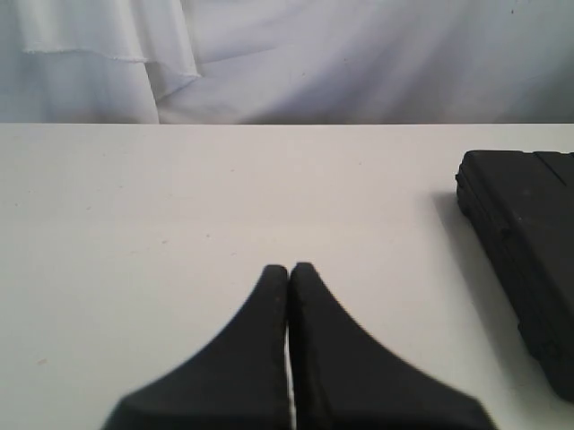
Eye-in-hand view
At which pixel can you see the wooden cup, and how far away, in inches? not in view
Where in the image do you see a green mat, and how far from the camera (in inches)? green mat not found
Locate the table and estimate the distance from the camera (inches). (134, 198), 20.3 inches
